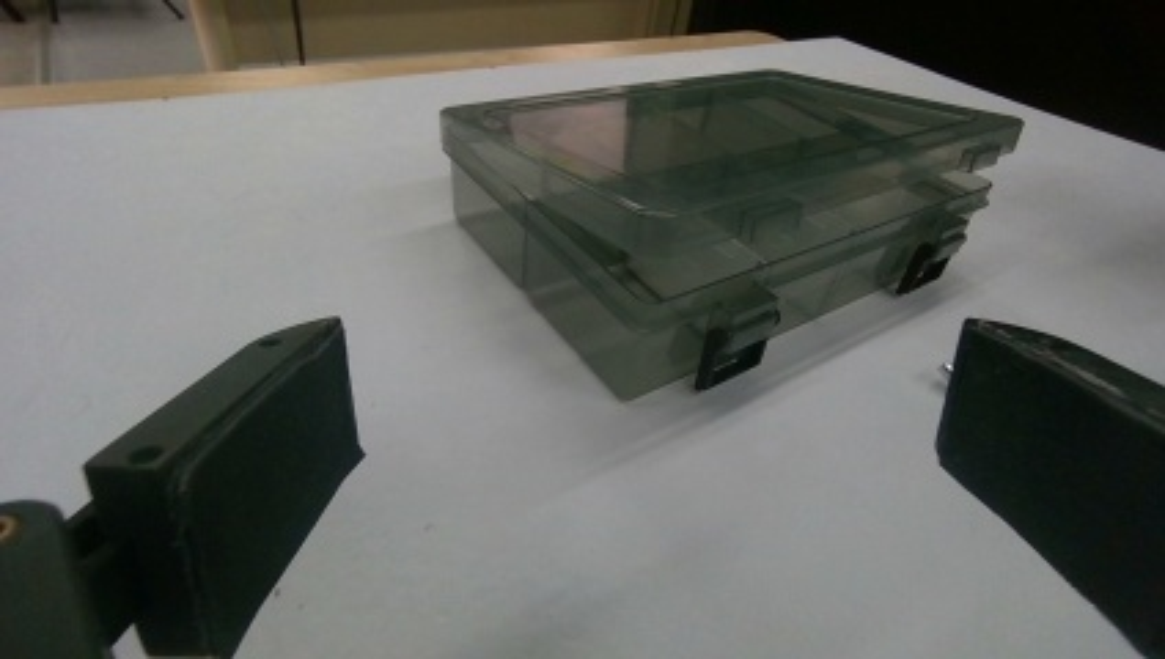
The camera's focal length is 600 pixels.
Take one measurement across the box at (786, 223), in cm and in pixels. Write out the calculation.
Actual span ≈ 20.6 cm
Opposite edges: (493, 258), (987, 200)
Span in the image = √((987 - 493)² + (258 - 200)²) = 497 px
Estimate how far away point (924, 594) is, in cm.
15.3
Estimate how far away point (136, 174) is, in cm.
26.5
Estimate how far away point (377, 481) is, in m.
0.16
